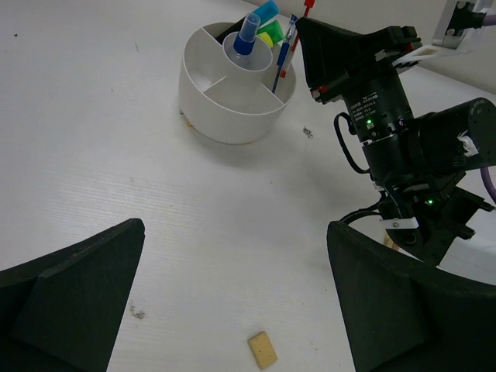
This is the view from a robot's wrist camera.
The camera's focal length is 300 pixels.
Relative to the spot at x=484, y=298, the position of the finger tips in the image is higher.
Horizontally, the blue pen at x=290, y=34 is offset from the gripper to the right.
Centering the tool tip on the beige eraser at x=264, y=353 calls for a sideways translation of 28 mm to the right.
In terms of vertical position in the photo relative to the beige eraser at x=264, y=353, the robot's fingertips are further up.
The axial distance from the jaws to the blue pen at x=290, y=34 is 313 mm.
